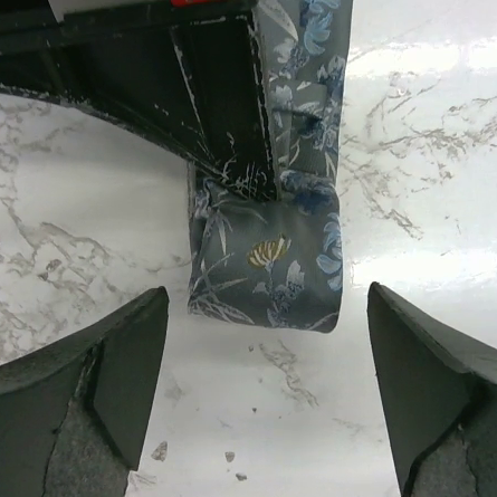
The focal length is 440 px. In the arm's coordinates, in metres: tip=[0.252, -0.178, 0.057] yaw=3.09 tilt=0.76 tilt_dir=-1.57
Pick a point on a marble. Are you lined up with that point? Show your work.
Marble: pixel (479, 180)
Spot straight below the gripper: (266, 295)
Gap right in the image ≈ 0.092 m
Gap up in the image ≈ 0.039 m
Image right, in the arm's axes = (cos(yaw), sin(yaw)) = (cos(3.09), sin(3.09)) = (-0.999, 0.052)
Image up, in the arm's axes = (-sin(yaw), cos(yaw)) = (-0.052, -0.999)
Move = gap right × image right + gap up × image up = 0.092 × (-0.999, 0.052) + 0.039 × (-0.052, -0.999) = (-0.094, -0.034) m
Target = tip + move = (0.252, -0.178) + (-0.094, -0.034) = (0.158, -0.212) m
Length of the move = √((-0.094)² + (-0.034)²) = 0.100 m
Lined up (within 0.02 m)? 0.100 ≥ 0.02, so no
